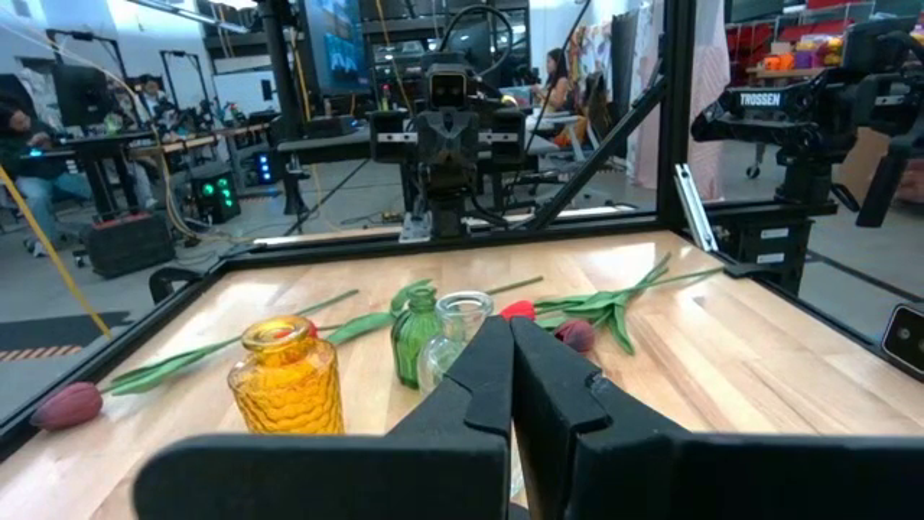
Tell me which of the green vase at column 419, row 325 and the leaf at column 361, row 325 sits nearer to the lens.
green vase
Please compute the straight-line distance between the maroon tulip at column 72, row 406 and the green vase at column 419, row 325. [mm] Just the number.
302
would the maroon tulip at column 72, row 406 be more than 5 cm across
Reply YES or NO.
NO
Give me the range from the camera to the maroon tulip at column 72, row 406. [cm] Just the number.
39.2
